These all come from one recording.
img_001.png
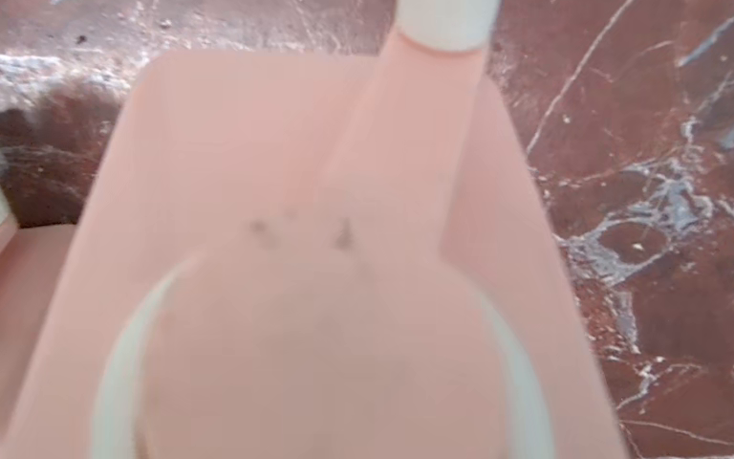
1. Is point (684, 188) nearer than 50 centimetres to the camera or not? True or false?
True.
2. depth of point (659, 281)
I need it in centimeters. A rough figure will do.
~24 centimetres.
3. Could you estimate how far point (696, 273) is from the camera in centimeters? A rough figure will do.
~23 centimetres.
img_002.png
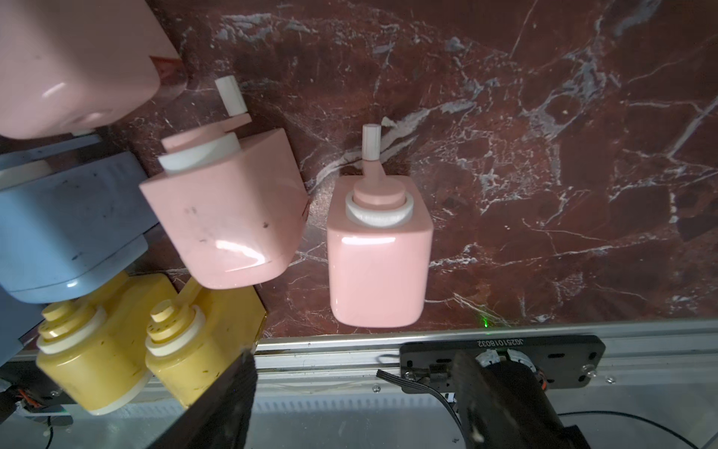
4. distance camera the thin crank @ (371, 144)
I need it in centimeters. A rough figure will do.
~16 centimetres.
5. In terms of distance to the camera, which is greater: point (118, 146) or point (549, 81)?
Point (118, 146).
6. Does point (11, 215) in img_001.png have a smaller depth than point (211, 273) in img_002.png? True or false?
False.
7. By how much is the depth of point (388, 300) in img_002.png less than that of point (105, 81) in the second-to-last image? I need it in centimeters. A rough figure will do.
5 centimetres.
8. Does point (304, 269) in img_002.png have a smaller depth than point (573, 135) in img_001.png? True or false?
False.
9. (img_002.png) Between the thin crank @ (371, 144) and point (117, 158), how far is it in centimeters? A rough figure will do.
~17 centimetres.
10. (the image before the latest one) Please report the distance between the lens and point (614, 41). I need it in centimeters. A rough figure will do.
~18 centimetres.
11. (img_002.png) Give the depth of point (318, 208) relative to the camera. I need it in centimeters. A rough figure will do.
~20 centimetres.
